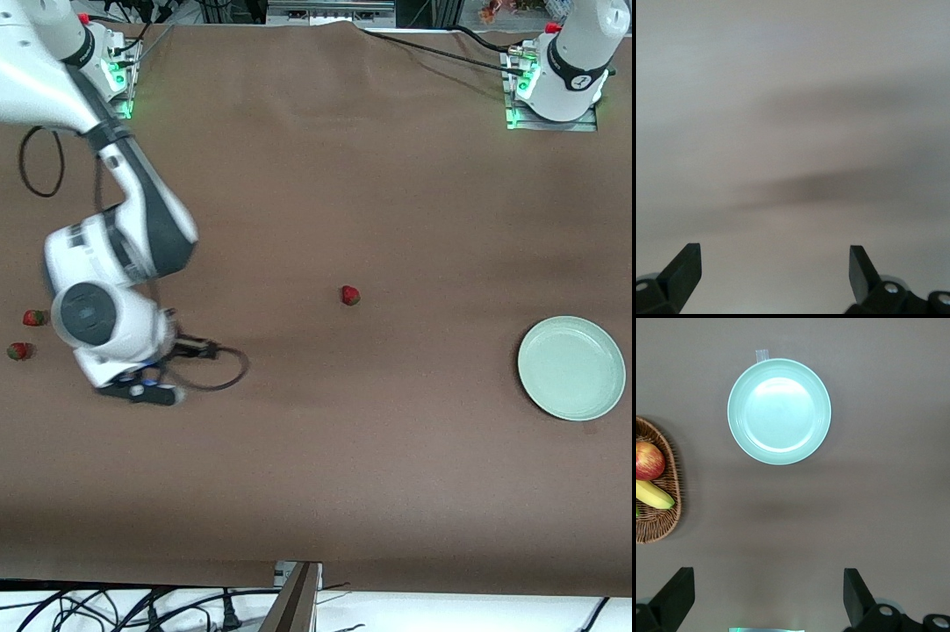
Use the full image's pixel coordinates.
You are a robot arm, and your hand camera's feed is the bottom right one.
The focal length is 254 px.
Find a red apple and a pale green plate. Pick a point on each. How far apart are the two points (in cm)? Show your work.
Red apple: pixel (642, 460), depth ≈ 46.7 cm
Pale green plate: pixel (779, 410), depth ≈ 49.9 cm
Offset in the image plane ≈ 27.3 cm
Depth offset = 49.9 − 46.7 = 3.2 cm
Straight-line distance = √(offset in the image plane² + depth offset²) = √(27.3² + 3.2²) = 27.5 cm
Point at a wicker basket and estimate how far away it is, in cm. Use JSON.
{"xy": [653, 527], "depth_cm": 55.9}
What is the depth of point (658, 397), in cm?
50.4
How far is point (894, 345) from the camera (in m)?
0.468
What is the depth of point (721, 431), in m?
0.517
